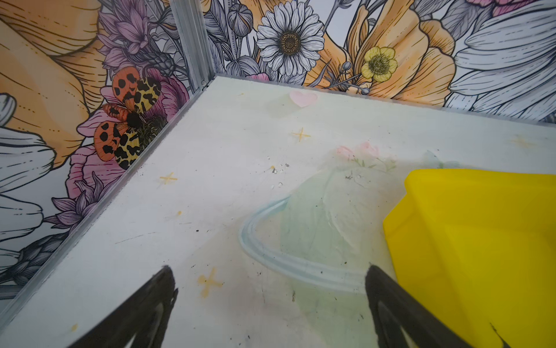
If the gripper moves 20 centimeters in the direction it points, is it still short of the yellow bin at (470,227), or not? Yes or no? no
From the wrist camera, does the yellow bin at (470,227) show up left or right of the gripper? right
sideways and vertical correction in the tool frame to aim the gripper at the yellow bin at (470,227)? 22.0 centimeters right, 6.3 centimeters down
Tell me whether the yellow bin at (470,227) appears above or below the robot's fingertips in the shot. above
